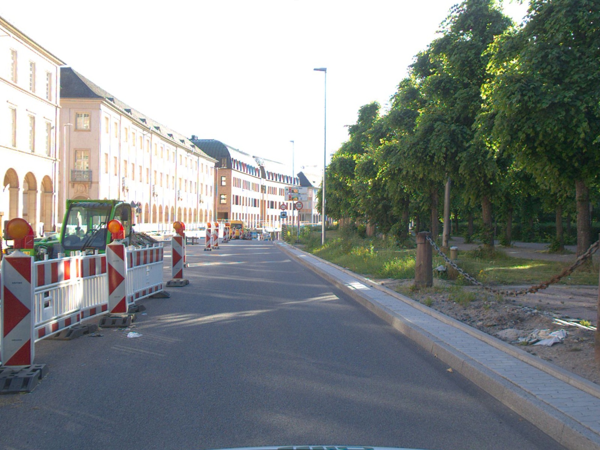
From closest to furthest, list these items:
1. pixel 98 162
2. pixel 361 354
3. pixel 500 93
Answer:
1. pixel 361 354
2. pixel 500 93
3. pixel 98 162

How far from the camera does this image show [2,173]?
3912cm

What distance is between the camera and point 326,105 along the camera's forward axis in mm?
29995

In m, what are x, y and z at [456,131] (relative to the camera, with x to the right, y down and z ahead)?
(5.72, -3.23, 22.09)

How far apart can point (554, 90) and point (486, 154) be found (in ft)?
18.3

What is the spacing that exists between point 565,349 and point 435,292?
4823 mm

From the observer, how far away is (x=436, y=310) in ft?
30.5

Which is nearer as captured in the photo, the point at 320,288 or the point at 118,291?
the point at 118,291

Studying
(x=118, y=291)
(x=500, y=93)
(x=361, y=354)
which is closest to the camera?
(x=361, y=354)

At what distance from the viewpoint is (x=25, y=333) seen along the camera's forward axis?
5.83 meters

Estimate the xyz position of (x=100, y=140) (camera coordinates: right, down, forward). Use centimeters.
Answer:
(-2023, -816, 6106)

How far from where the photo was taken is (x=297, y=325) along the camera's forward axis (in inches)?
361

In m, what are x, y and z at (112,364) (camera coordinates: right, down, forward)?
(-2.04, 1.45, 6.56)

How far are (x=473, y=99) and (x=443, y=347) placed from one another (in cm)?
1696

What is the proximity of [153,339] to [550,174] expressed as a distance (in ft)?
44.0

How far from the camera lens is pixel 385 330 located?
348 inches

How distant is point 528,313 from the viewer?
830cm

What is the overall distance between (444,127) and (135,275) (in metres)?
15.0

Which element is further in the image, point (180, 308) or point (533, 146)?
point (533, 146)

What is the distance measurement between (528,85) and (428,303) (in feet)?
27.7

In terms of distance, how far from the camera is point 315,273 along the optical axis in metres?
18.6

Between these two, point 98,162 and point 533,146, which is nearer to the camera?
point 533,146

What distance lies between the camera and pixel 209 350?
747 cm
